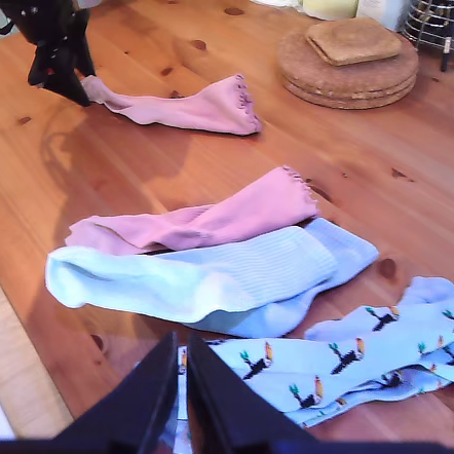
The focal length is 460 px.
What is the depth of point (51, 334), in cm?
39.3
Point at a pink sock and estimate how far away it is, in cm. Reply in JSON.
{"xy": [223, 107], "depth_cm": 56.0}
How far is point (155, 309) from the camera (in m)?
0.337
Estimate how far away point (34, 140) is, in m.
0.579
